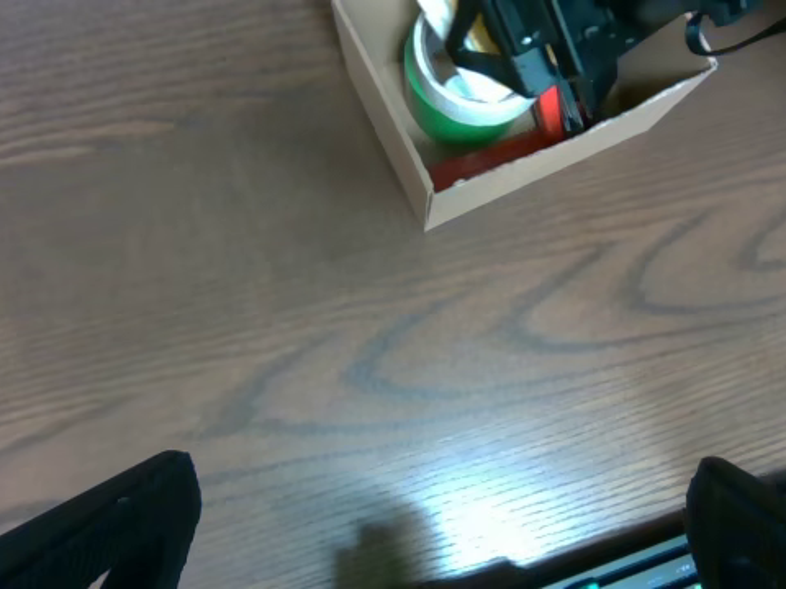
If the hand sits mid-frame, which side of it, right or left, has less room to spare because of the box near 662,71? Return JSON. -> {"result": "right"}
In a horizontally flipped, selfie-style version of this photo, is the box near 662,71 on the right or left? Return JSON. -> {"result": "left"}
